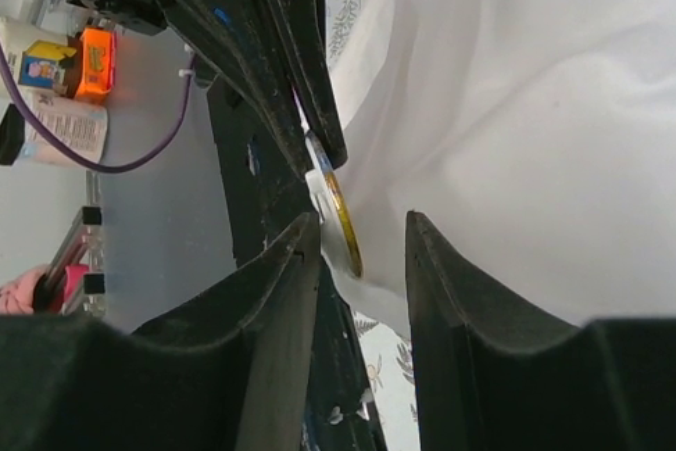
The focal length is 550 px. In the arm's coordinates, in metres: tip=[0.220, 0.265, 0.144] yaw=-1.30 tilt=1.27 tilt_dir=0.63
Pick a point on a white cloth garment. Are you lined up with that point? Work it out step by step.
White cloth garment: pixel (571, 74)
Where the gripper would land, going straight down: (361, 223)
Offset right in the image ≈ 0.004 m
Offset up in the image ≈ 0.073 m
Image right, in the arm's axes = (cos(yaw), sin(yaw)) = (cos(-1.30), sin(-1.30)) = (0.267, -0.964)
Image up, in the arm's axes = (-sin(yaw), cos(yaw)) = (0.964, 0.267)
Move = offset right × image right + offset up × image up = 0.004 × (0.267, -0.964) + 0.073 × (0.964, 0.267) = (0.071, 0.016) m
New position = tip + move = (0.220, 0.265) + (0.071, 0.016) = (0.291, 0.281) m
Distance to move = √(0.071² + 0.016²) = 0.073 m
Lined up (within 0.02 m)? 0.073 ≥ 0.02, so no
